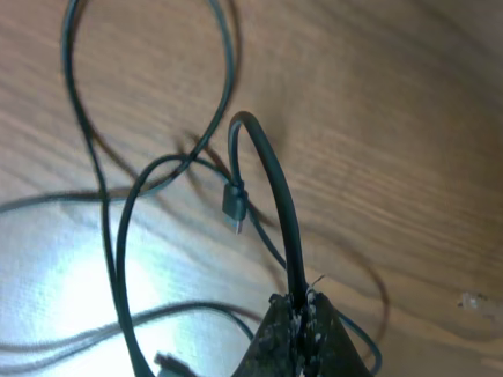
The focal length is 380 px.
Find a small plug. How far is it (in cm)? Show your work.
Pixel: (235, 194)
Edges: (234, 184), (234, 229)
Apparent span = 229 - 184 = 45 px
Physical span: about 3.3 cm
Depth = focal length * physical span / apparent span = 380 * 3.3 / 45 = 27.9 cm
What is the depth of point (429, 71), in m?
0.276
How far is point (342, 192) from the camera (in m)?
0.280
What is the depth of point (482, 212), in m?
0.297
